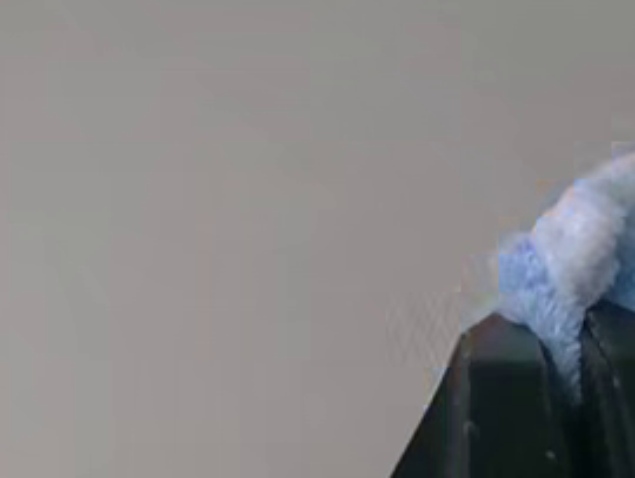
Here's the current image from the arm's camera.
point (532, 443) distance to camera (meters) ... 0.069
point (591, 410) distance from lens (meters) ... 0.075
depth to point (426, 432) (meters) ... 0.073
point (532, 443)–point (591, 410) distance (meters) ... 0.009
point (535, 347) distance to camera (meters) ... 0.080
d(point (535, 347), point (426, 432)) (meters) ... 0.014
point (542, 354) camera depth (meters) ... 0.080
